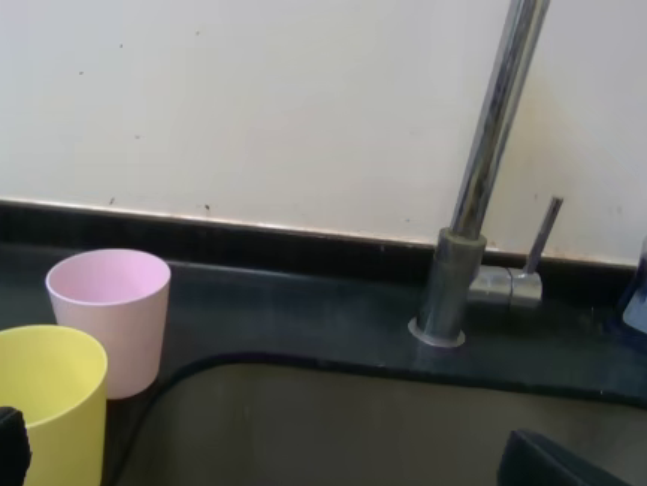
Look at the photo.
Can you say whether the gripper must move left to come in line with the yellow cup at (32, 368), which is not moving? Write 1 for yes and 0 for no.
1

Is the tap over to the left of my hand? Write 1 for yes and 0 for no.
0

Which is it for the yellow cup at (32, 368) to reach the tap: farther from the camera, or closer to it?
farther

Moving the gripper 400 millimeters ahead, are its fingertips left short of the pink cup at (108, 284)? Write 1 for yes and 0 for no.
0

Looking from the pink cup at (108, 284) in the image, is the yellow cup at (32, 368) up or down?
down

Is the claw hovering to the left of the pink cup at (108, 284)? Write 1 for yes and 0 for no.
0

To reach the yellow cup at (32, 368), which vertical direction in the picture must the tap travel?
down

